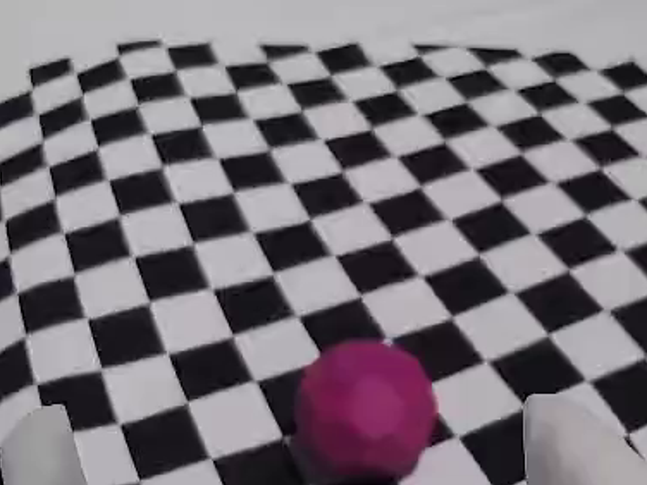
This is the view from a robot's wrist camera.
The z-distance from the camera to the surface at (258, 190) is 12.5 in.
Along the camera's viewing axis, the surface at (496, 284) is 11.0 in out.
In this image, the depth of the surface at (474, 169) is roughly 12.7 in.
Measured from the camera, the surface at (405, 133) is 13.5 in away.
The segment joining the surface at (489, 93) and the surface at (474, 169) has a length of 2.0 in.
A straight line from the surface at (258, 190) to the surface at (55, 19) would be 6.9 in long.
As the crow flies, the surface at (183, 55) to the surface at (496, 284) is 7.0 in.
